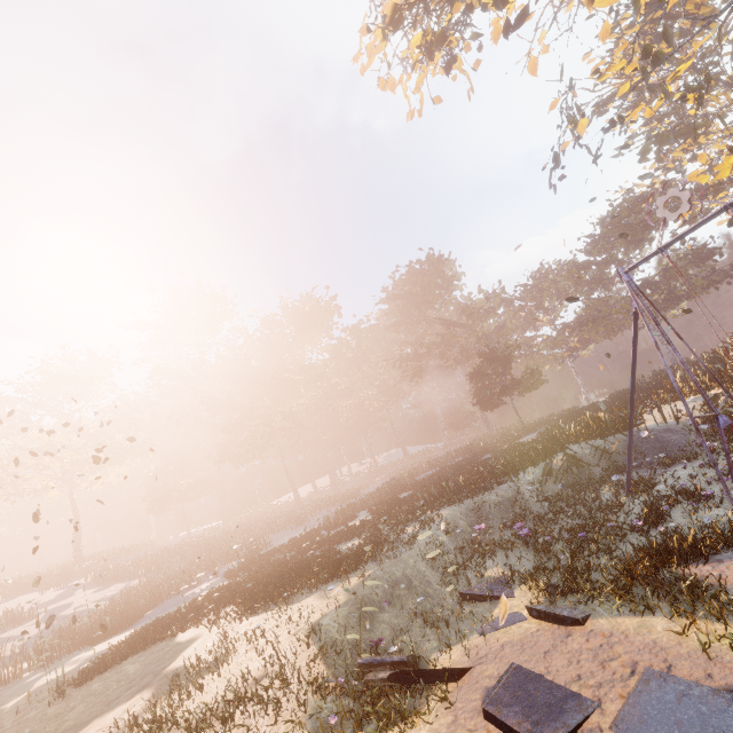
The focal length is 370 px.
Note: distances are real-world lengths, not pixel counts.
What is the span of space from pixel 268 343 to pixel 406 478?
34.7 metres

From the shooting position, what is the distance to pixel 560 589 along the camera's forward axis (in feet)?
25.1

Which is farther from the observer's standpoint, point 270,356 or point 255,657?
point 270,356

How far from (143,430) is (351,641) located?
54.6 m

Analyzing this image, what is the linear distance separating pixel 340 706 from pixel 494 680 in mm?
2822

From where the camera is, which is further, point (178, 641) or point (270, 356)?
point (270, 356)

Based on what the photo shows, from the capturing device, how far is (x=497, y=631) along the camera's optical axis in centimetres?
741

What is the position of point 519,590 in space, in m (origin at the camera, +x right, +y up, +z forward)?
(3.62, -5.30, 8.68)

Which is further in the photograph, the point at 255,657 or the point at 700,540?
the point at 255,657

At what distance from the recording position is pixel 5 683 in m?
18.0

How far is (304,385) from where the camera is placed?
185 ft

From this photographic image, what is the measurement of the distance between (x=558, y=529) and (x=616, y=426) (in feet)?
26.0

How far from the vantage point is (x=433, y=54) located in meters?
17.5

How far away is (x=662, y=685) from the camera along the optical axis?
4.63 m

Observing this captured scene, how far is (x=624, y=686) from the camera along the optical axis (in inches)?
195

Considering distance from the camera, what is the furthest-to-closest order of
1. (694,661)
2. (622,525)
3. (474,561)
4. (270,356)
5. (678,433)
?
(270,356), (678,433), (474,561), (622,525), (694,661)

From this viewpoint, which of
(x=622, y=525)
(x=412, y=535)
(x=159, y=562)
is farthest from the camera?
(x=159, y=562)

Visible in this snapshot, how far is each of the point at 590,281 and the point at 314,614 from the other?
4962 cm

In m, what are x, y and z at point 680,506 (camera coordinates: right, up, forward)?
(8.08, -3.61, 9.42)

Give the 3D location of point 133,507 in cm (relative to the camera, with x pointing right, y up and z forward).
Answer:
(-4285, -2600, 6738)

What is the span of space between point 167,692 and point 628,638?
11143mm

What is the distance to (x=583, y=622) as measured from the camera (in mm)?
6523

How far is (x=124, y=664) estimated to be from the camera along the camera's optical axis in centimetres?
1302
